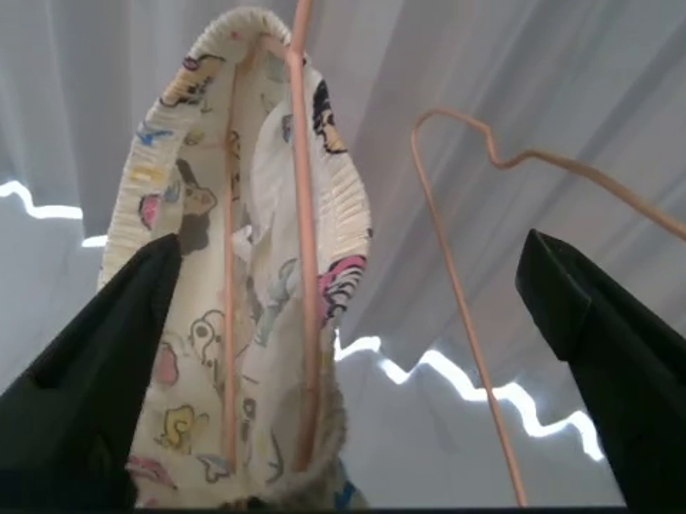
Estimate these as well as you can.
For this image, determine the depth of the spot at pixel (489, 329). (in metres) Around 1.188 metres
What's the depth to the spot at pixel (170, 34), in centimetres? Around 82.0 centimetres
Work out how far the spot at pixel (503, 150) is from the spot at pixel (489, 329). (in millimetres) Around 510 millimetres
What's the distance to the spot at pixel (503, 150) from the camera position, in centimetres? Around 84.7 centimetres
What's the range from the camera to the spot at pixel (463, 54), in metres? Around 0.740 metres
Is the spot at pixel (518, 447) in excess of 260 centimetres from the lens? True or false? False
